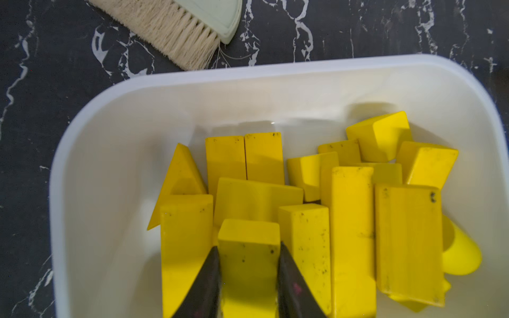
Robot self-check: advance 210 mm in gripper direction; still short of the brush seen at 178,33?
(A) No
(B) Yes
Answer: (A)
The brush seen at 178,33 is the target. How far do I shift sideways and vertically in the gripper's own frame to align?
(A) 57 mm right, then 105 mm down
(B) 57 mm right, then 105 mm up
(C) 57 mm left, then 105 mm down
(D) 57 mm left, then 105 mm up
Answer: (D)
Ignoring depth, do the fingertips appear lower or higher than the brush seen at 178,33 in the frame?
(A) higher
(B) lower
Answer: (B)
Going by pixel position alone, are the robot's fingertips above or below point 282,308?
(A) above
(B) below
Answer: (A)
